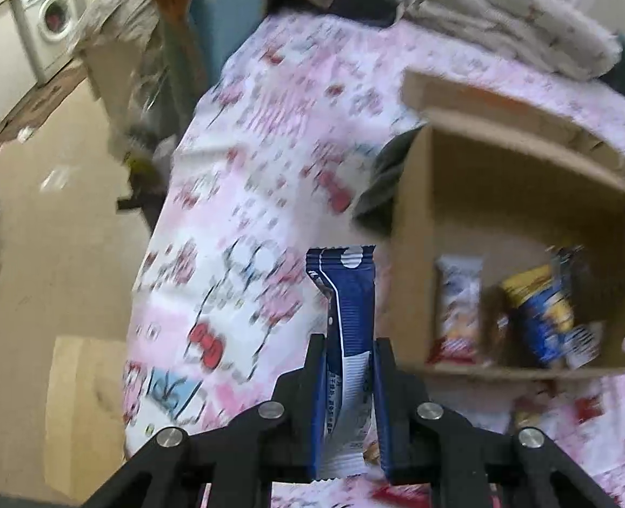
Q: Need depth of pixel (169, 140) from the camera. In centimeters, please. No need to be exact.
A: Maybe 58 cm.
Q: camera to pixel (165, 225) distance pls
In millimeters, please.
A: 371 mm, roughly.
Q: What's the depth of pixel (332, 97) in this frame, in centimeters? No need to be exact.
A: It's about 47 cm away.
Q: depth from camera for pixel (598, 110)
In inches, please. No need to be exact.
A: About 24 in.
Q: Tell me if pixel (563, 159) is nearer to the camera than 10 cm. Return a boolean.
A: false
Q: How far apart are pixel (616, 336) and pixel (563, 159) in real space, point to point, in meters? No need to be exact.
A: Straight line: 0.22 m.
